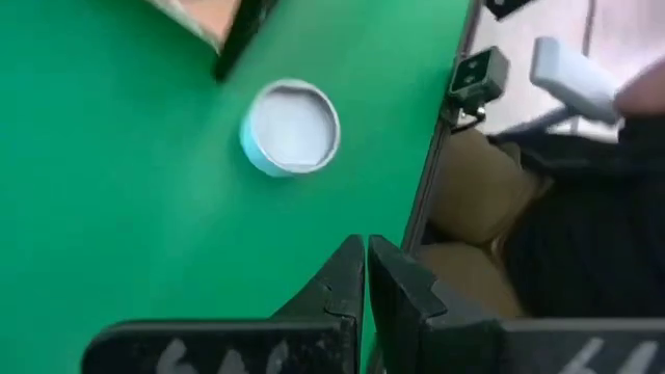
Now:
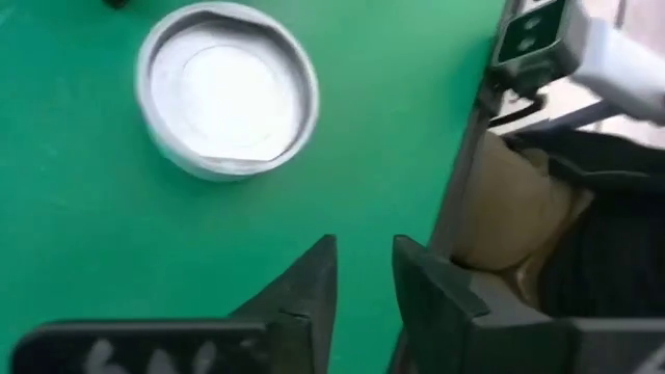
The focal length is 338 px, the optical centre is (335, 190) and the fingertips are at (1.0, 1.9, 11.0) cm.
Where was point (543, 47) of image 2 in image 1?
[479, 81]
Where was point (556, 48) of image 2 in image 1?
[486, 82]
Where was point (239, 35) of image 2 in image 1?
[295, 96]
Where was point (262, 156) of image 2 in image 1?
[310, 162]
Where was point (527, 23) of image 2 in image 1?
[470, 64]
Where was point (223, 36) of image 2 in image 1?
[288, 97]
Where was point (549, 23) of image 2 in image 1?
[482, 65]
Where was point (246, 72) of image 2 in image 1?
[300, 115]
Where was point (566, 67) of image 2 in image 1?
[493, 93]
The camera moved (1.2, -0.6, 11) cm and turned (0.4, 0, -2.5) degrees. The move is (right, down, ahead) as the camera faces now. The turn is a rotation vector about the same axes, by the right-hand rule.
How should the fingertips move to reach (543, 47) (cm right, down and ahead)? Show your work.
Match in image 1: (479, 81)
Lens distortion: small
Without the rotation = (479, 81) rotated by (-0.4, 0, 2.5) degrees = (483, 90)
Shift in x = 483 - 543 = -60 px
Pixels from centre = 483 - 335 = 148 px
Depth = (focal length * move right - pixels from centre * move ahead) / shift = (338 * 1.2 - 148 * 11) / (-60) = (405.6 - 1628) / (-60) = -1222.4 / (-60) = 20.4 cm
Right of the camera: about 12.8 cm
Down from the camera: about -8.7 cm
Offset = (right, down, depth) - fingertips = (12.8, -8.7, 20.4) - (1.0, 1.9, 11.0) = (11.8, -10.6, 9.4) cm
Between the fingers? no
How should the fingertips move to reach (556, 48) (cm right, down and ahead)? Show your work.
Match in image 1: (486, 82)
Lens distortion: small
Without the rotation = (486, 82) rotated by (-0.4, 0, 2.5) degrees = (490, 91)
Shift in x = 490 - 556 = -66 px
Pixels from centre = 490 - 335 = 155 px
Depth = (focal length * move right - pixels from centre * move ahead) / shift = (338 * 1.2 - 155 * 11) / (-66) = (405.6 - 1705) / (-66) = -1299.4 / (-66) = 19.7 cm
Right of the camera: about 13.1 cm
Down from the camera: about -8.4 cm
Offset = (right, down, depth) - fingertips = (13.1, -8.4, 19.7) - (1.0, 1.9, 11.0) = (12.1, -10.3, 8.7) cm
Between the fingers? no
